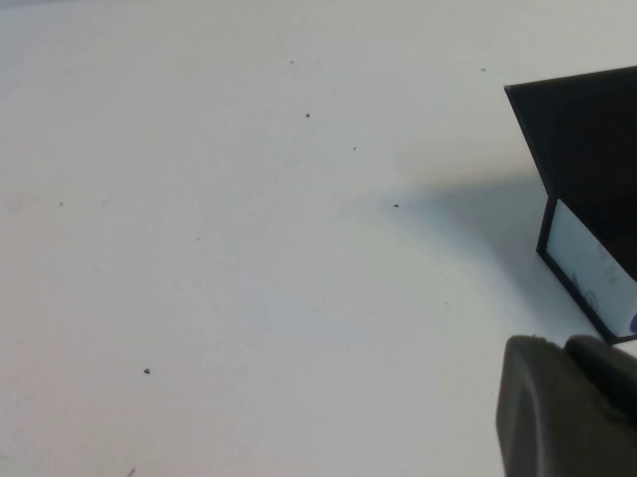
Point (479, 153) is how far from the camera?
approximately 42.7 centimeters

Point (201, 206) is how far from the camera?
approximately 41.6 centimeters

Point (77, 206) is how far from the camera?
approximately 43.1 centimeters

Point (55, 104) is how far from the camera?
approximately 55.0 centimeters

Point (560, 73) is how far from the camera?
approximately 49.5 centimeters

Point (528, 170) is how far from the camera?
approximately 40.6 centimeters

